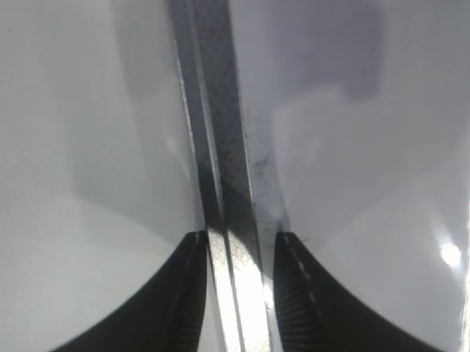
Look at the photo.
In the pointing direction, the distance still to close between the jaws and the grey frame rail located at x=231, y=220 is 0.6 centimetres.
